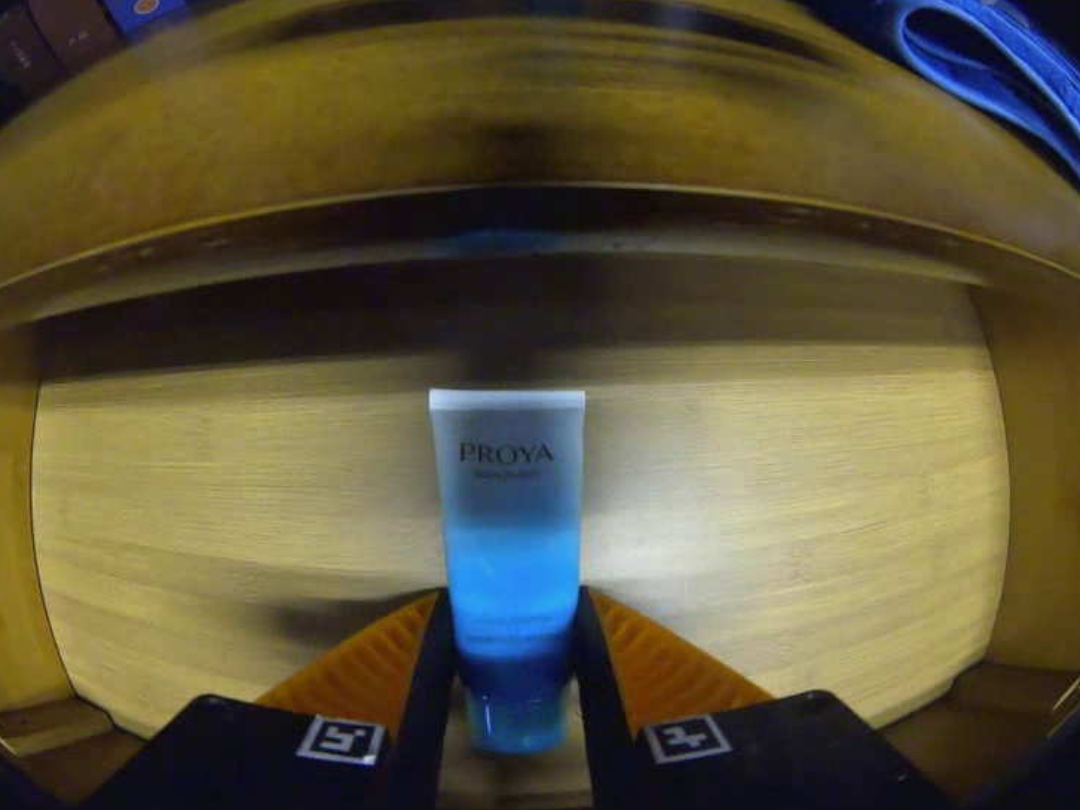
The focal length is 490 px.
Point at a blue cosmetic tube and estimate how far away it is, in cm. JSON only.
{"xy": [508, 525], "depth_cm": 12.1}
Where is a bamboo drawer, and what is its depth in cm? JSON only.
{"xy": [819, 510], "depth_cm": 16.5}
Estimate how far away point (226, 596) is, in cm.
16.0
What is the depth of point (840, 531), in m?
0.163
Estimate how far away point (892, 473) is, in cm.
16.7
